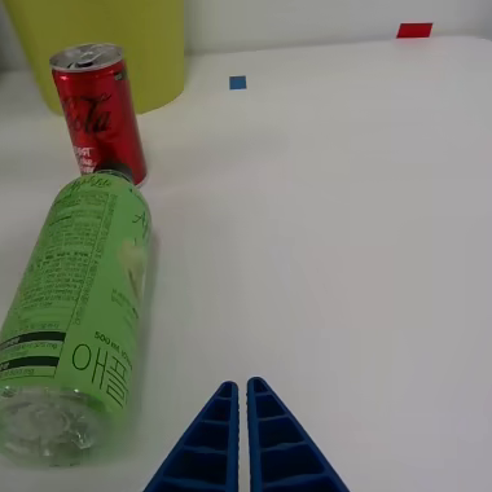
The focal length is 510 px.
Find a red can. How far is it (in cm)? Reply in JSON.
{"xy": [96, 97], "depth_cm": 35.1}
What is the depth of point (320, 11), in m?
0.634
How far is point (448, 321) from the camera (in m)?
0.289
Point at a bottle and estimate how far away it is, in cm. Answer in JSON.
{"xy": [61, 370], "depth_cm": 19.9}
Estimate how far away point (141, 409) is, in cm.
25.5
